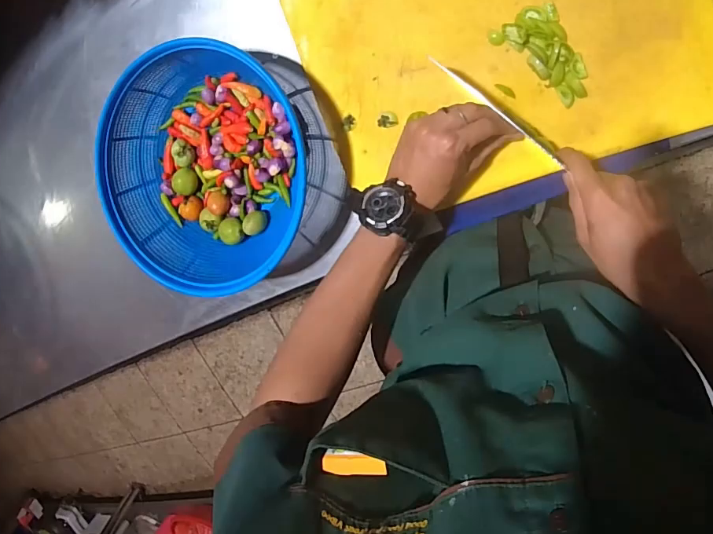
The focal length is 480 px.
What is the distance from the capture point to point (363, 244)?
44.0 centimetres

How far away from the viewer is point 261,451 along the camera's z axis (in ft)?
1.052

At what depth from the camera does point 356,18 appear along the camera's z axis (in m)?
0.461

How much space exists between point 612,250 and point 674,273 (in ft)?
0.178

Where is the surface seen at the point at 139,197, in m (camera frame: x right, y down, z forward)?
(-0.277, -0.083, 0.560)

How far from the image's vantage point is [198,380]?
1.825 meters

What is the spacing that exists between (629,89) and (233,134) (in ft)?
1.436

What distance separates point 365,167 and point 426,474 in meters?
0.351

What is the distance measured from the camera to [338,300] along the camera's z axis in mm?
418

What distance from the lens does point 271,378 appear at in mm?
400

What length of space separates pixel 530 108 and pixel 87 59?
60.1 centimetres

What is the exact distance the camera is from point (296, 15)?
0.472 metres

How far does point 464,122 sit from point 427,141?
4.0 cm

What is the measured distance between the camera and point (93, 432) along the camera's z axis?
2.229 meters

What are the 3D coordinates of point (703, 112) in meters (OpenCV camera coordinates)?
(0.355, -0.169, 0.391)

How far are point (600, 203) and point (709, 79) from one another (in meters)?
0.231

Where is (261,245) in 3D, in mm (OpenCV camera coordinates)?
(-111, -24, 552)

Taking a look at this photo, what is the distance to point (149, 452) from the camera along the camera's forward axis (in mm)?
2104
